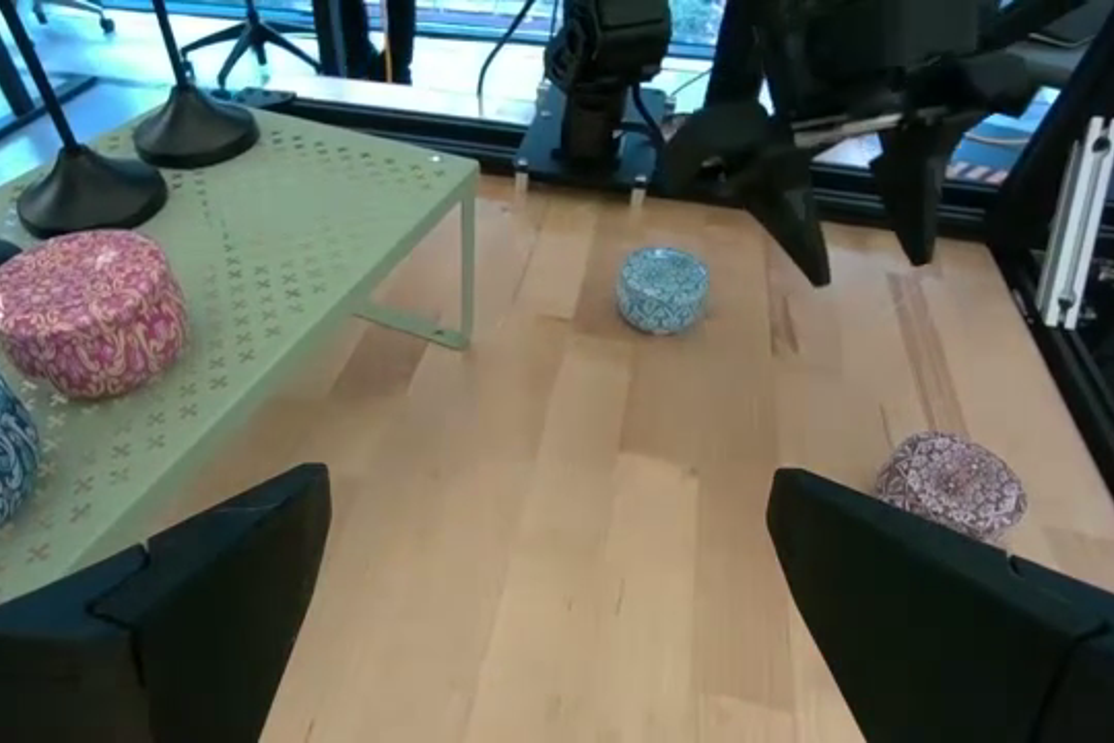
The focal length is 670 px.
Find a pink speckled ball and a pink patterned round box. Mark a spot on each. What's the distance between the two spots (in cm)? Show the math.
Pink speckled ball: at (947, 481), depth ~ 34.5 cm
Pink patterned round box: at (81, 302), depth ~ 22.1 cm
Difference in the image plane ~ 38.4 cm
Depth difference = 34.5 - 22.1 = 12.4 cm
Straight-line distance = sqrt(difference in the image plane**2 + depth difference**2) = sqrt(38.4**2 + 12.4**2) = 40.4 cm
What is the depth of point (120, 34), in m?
3.271
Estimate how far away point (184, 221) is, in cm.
33.1
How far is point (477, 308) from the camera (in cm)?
50.0
